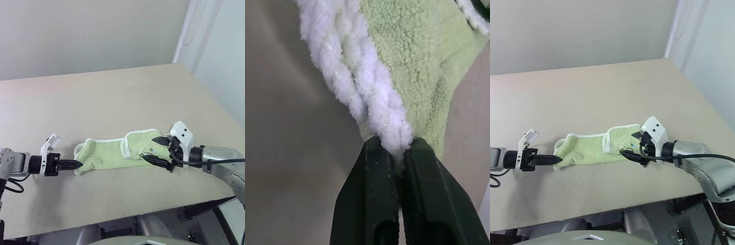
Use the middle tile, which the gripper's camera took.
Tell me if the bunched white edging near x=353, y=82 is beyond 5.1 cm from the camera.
yes
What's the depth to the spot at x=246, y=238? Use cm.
8.3 cm
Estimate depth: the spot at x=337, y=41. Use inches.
3.1 in
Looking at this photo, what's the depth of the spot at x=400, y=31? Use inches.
3.7 in
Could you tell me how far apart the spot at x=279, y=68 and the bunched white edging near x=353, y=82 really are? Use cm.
2.7 cm
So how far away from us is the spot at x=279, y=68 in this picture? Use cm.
8.6 cm
